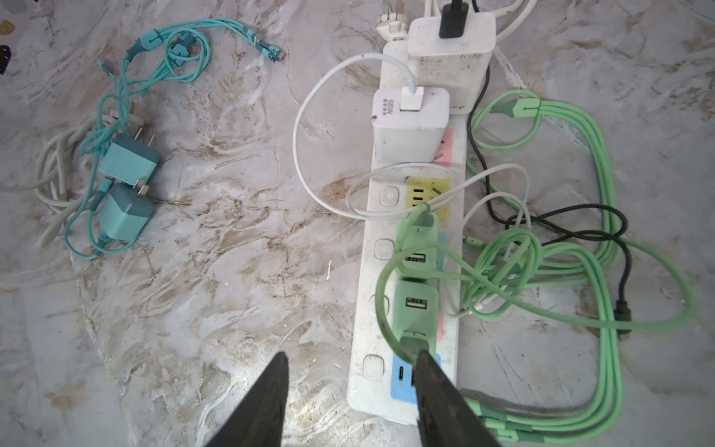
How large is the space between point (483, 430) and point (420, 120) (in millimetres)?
150

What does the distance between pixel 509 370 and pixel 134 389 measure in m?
0.358

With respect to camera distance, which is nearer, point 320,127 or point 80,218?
point 320,127

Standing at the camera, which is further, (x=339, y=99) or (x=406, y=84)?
(x=339, y=99)

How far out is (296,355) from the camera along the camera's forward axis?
232 mm

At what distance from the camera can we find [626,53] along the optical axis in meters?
0.222

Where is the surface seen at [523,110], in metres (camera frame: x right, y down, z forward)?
(0.150, -0.091, 0.218)

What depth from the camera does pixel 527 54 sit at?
24.0cm

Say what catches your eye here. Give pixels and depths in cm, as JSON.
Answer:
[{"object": "tabletop", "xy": [232, 290], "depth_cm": 25.6}, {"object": "teal plugs", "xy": [129, 162], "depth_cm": 27.4}, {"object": "long strip", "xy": [371, 337], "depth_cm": 19.3}]

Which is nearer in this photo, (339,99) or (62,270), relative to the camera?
(339,99)

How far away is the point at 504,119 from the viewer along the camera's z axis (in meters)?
0.234

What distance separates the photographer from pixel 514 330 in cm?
20.1

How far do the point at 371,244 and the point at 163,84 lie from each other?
346mm

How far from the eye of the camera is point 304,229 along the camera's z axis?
0.828 ft

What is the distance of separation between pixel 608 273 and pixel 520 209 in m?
0.077

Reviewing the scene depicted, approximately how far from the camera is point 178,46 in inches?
12.50

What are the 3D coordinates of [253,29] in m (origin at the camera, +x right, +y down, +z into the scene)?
(-0.124, -0.226, 0.315)

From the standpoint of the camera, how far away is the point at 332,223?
0.248 m
